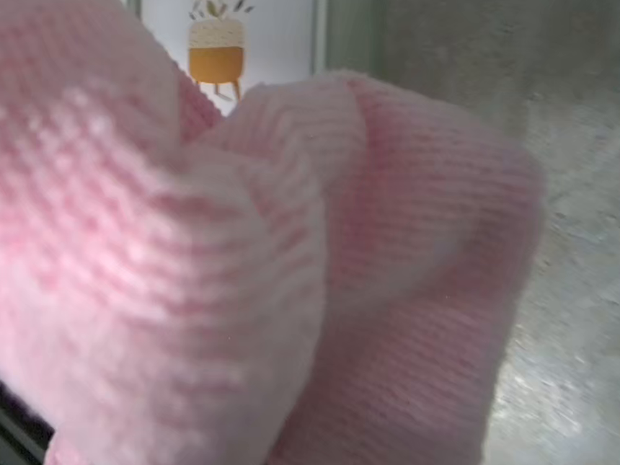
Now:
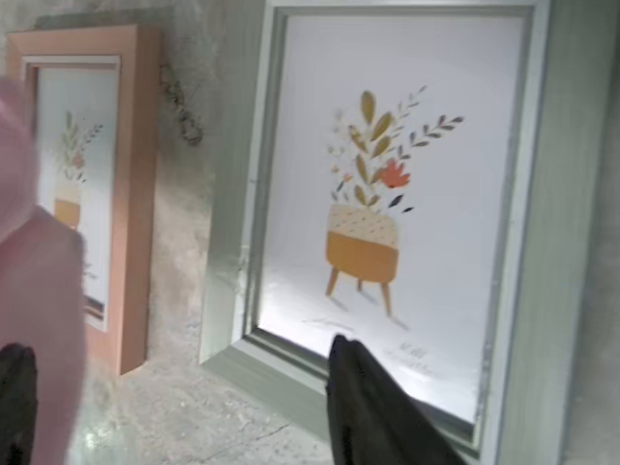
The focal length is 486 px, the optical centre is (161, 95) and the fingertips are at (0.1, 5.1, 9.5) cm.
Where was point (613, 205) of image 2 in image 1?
out of view
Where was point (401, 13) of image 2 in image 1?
out of view
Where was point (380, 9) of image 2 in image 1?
out of view
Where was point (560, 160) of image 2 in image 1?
out of view
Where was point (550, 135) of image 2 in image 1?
out of view
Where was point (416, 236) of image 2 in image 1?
[256, 31]
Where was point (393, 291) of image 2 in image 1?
[242, 84]
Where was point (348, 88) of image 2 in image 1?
out of view
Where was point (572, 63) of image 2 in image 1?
out of view
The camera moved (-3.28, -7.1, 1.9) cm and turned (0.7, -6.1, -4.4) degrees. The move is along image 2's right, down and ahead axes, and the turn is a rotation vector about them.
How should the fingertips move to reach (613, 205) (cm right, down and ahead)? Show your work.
Match in image 1: out of view, so can't triangulate
Depth: about 15.7 cm
Right of the camera: about 14.6 cm
Down from the camera: about 3.4 cm
Offset = (right, down, depth) - fingertips = (14.6, 3.4, 15.7) - (0.1, 5.1, 9.5) = (14.5, -1.7, 6.2) cm
If I closed now, would that point be between the fingertips? no
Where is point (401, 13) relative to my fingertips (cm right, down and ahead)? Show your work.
Match in image 1: out of view, so can't triangulate
Depth: about 19.7 cm
Right of the camera: about 9.7 cm
Down from the camera: about -3.1 cm
Offset = (right, down, depth) - fingertips = (9.7, -3.1, 19.7) - (0.1, 5.1, 9.5) = (9.6, -8.2, 10.2) cm
If I closed now, would that point be between the fingertips? no
